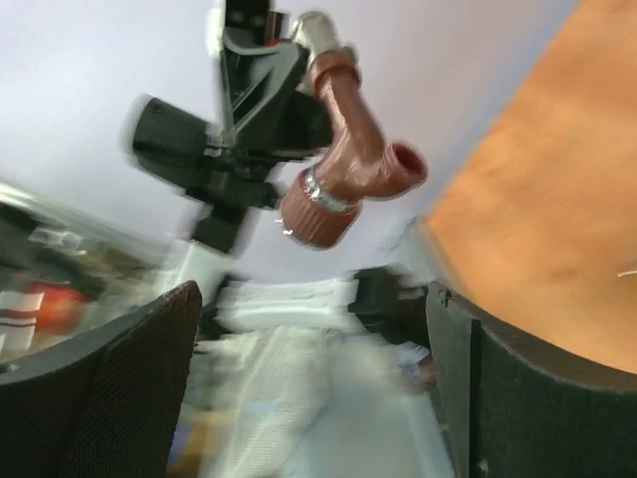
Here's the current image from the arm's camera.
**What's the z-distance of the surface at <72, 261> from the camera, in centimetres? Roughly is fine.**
74 cm

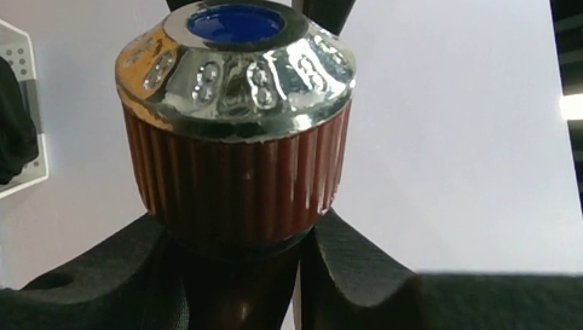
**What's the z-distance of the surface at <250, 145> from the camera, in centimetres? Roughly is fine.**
7 cm

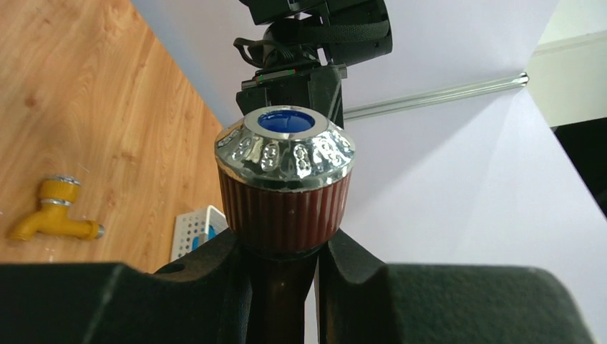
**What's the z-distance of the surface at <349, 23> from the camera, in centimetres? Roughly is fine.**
28 cm

